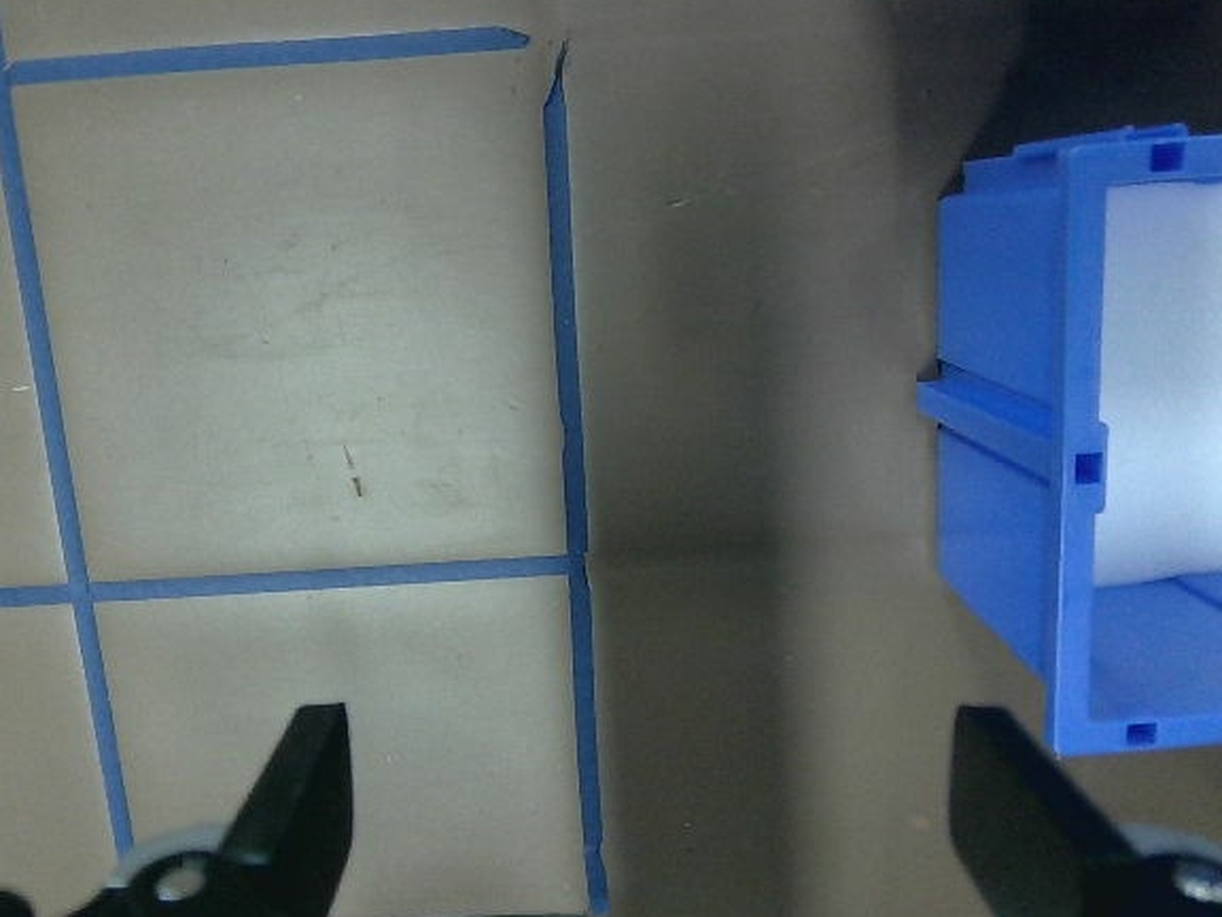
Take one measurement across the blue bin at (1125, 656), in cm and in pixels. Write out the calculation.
Physical size: about 21.0 cm
Edges: (1070, 139), (1070, 752)
Size in the image = 752 - 139 = 613 px
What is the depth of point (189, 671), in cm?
47.3
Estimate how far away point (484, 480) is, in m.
0.454
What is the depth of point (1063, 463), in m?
0.324
